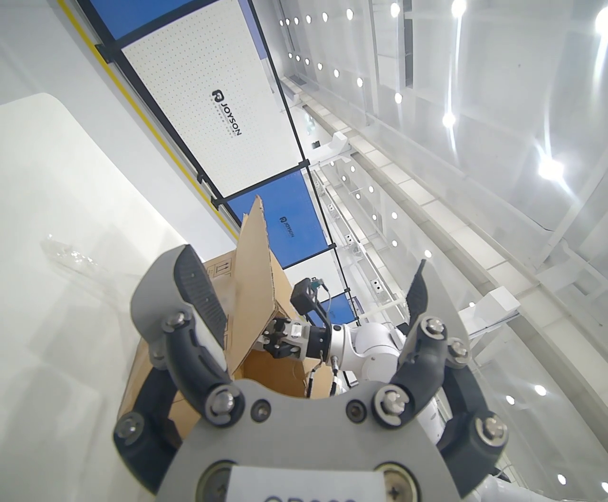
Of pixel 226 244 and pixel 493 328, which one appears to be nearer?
pixel 226 244

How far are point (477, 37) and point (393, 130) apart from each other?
4294mm

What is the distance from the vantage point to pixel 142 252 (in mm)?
413

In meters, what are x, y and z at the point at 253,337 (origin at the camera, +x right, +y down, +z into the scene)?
(-0.055, 0.084, 0.220)

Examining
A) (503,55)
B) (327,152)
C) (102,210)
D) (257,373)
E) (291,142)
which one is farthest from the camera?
(327,152)

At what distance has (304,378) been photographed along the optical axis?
1.680 ft

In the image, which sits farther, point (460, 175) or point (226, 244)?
point (460, 175)

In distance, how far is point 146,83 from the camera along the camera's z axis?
1724 mm

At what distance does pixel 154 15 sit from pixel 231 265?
225.1 cm

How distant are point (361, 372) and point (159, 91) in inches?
97.00

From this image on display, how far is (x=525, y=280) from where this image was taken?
6.615 m

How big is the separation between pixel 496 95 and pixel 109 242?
29.968 ft

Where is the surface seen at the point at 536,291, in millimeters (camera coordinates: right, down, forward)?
(6716, 1194, 6335)

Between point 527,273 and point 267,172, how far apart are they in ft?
28.033

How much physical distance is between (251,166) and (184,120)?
0.711 metres

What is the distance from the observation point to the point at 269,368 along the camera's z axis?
549 millimetres

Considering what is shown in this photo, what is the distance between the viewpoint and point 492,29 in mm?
5206

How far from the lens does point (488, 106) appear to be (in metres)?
6.339

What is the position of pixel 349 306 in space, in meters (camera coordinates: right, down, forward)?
(0.899, 1.249, 5.097)

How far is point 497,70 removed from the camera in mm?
5670

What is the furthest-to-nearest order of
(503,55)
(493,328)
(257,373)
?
(493,328) > (503,55) > (257,373)

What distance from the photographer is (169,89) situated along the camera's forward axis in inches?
70.31
